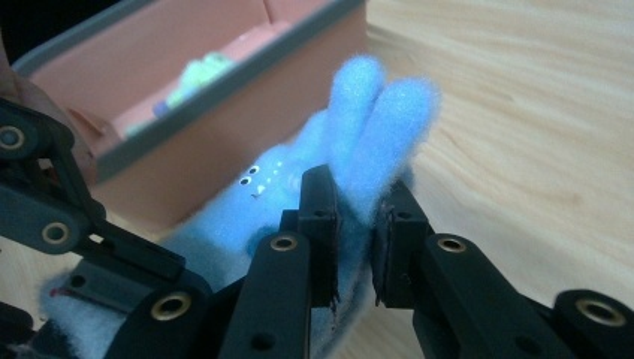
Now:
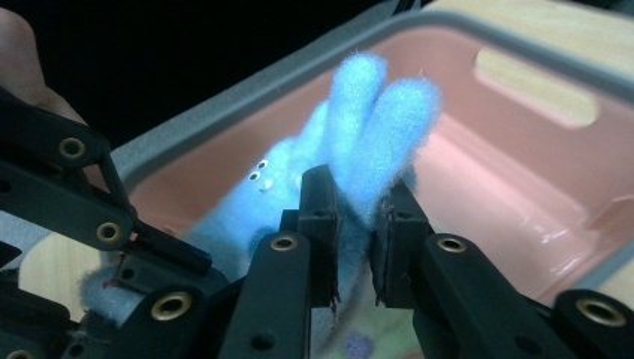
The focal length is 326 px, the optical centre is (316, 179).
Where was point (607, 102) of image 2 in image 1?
out of view
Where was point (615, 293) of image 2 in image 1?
hidden
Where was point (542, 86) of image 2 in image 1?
out of view
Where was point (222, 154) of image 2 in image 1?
[105, 50]
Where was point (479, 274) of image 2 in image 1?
on the gripper
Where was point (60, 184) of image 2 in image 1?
on the gripper
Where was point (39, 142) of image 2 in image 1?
moved
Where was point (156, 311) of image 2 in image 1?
on the gripper
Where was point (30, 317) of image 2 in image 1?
on the gripper
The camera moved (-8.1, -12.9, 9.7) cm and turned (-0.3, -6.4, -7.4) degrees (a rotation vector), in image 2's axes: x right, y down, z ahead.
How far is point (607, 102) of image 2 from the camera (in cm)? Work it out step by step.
In image 1: out of view, so can't triangulate
Depth by eye ≈ 16.8 cm
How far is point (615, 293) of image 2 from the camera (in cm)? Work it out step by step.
In image 1: hidden, so can't triangulate
Depth by eye ≈ 18.1 cm
